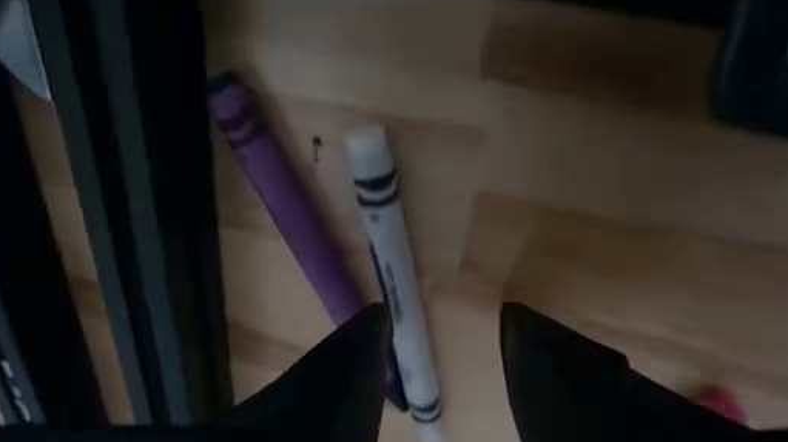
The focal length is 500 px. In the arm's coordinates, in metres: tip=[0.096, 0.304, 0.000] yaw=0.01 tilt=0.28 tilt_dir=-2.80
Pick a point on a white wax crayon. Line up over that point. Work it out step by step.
White wax crayon: at (392, 291)
Where the gripper would land: (456, 322)
Error right in the image ≈ -0.013 m
Error up in the image ≈ 0.009 m
Image right, in the arm's axes = (cos(yaw), sin(yaw)) = (cos(0.01), sin(0.01)) = (1.000, 0.010)
Image up, in the arm's axes = (-sin(yaw), cos(yaw)) = (-0.010, 1.000)
Move = error right × image right + error up × image up = -0.013 × (1.000, 0.010) + 0.009 × (-0.010, 1.000) = (-0.013, 0.009) m
Target = tip + move = (0.096, 0.304) + (-0.013, 0.009) = (0.083, 0.313) m
Distance to move = √((-0.013)² + 0.009²) = 0.016 m
Lined up before moving (within 0.02 m)? 0.016 < 0.02, so yes
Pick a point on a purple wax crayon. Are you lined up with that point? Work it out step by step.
Purple wax crayon: at (289, 230)
Where the gripper would land: (456, 322)
Error right in the image ≈ -0.036 m
Error up in the image ≈ 0.021 m
Image right, in the arm's axes = (cos(yaw), sin(yaw)) = (cos(0.01), sin(0.01)) = (1.000, 0.010)
Image up, in the arm's axes = (-sin(yaw), cos(yaw)) = (-0.010, 1.000)
Move = error right × image right + error up × image up = -0.036 × (1.000, 0.010) + 0.021 × (-0.010, 1.000) = (-0.036, 0.021) m
Target = tip + move = (0.096, 0.304) + (-0.036, 0.021) = (0.060, 0.325) m
Distance to move = √((-0.036)² + 0.021²) = 0.042 m
Lined up (within 0.02 m)? 0.042 ≥ 0.02, so no
